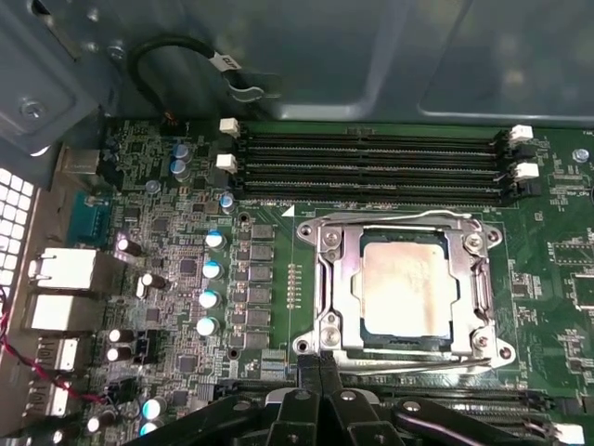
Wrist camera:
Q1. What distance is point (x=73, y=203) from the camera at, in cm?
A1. 17.9

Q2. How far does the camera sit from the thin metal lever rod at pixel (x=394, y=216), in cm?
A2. 18.5

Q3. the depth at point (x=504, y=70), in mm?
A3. 162

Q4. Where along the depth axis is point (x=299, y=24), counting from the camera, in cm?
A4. 14.5

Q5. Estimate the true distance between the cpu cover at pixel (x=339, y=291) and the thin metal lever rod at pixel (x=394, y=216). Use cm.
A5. 4.7

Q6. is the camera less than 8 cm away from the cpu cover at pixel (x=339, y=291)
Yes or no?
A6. No

